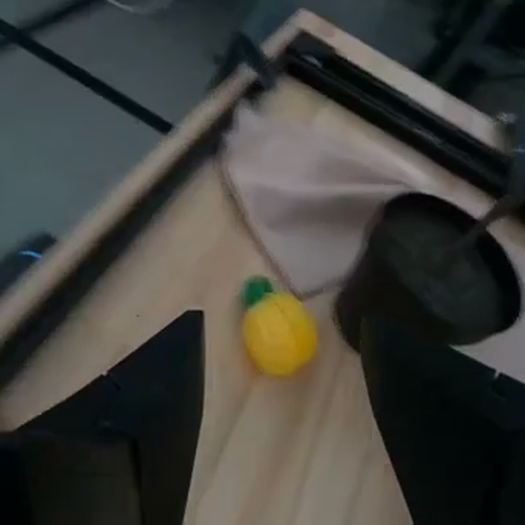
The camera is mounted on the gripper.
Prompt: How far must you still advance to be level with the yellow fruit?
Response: About 20.1 cm, forward only.

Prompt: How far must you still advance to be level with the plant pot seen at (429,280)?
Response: About 22.0 cm, forward only.

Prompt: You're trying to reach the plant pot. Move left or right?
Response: The answer is right.

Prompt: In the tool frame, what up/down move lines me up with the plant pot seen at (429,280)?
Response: Move 7.9 cm down.

